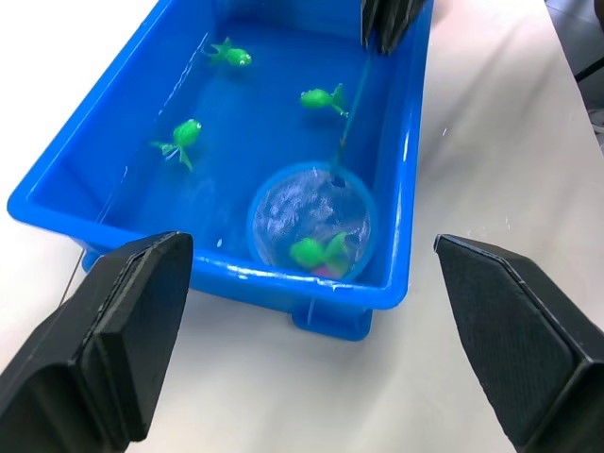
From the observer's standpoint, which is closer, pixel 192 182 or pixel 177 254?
pixel 177 254

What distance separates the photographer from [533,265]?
74mm

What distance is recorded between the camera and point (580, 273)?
0.796ft

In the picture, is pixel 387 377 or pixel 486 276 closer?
pixel 486 276

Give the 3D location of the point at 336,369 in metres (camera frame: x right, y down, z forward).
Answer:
(0.022, 0.083, 0.217)

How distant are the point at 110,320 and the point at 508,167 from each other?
311 mm

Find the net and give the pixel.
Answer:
[311,222]

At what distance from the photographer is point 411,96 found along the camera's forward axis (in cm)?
21.6

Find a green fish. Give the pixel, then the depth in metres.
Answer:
[317, 251], 0.209 metres

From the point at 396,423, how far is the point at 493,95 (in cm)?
29.2

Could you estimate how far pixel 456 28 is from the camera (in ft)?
1.276

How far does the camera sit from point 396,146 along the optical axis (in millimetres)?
208

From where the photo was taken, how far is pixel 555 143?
0.986ft

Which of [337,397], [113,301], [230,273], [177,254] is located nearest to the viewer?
[113,301]

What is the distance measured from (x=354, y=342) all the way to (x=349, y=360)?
11 mm

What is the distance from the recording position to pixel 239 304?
0.232m

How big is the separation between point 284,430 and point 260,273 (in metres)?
0.103

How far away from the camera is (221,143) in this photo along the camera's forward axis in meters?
0.275

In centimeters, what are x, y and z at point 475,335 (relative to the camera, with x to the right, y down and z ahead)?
(4.0, 2.4, 8.3)
